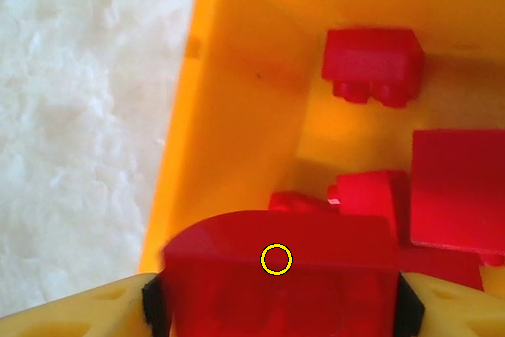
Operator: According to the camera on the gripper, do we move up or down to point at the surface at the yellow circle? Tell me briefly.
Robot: It has to go up to point at the surface at the yellow circle.
